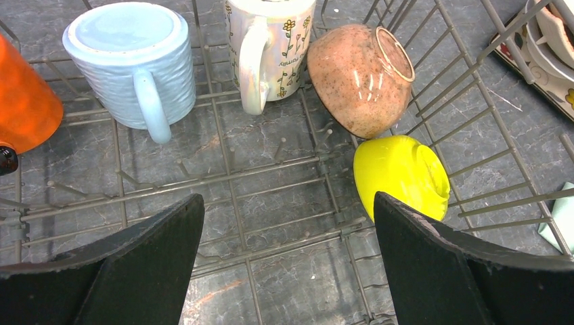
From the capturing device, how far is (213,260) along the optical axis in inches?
12.63

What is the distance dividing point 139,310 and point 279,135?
0.31 m

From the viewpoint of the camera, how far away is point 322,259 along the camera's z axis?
34.4 cm

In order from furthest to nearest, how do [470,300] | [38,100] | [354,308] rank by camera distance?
[354,308], [38,100], [470,300]

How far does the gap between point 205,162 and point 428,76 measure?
36.3 centimetres

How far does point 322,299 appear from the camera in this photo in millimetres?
330

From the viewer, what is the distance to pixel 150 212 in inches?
12.80

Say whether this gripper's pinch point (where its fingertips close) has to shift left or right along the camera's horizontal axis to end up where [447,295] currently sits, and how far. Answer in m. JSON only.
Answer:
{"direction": "right", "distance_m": 0.044}

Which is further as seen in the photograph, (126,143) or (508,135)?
(126,143)

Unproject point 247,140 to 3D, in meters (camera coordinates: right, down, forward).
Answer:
(-0.056, -0.029, 0.372)

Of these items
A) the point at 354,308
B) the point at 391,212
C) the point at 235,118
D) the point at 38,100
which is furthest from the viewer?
the point at 235,118

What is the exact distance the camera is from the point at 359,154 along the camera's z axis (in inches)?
11.39

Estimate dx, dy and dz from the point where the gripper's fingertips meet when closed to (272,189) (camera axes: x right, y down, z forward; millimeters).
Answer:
(-22, 13, 209)

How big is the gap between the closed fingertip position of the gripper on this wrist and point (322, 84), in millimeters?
169

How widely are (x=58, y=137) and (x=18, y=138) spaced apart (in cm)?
7.9

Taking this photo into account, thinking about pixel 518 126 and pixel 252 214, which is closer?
pixel 252 214

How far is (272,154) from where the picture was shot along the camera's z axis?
373mm

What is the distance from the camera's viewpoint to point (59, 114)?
0.29 metres

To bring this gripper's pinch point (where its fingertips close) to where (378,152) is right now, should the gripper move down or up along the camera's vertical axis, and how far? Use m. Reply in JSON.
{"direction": "up", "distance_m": 0.030}

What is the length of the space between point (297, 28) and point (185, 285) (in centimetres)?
22.9

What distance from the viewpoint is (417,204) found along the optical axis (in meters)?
0.26

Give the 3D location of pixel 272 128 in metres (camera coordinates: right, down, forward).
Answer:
(-0.025, -0.046, 0.384)

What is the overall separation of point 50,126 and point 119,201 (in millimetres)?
96

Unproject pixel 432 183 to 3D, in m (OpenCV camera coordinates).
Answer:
(0.132, 0.019, 0.273)

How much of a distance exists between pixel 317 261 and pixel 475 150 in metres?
0.29

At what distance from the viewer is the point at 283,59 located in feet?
0.94

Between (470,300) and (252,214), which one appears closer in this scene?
(470,300)
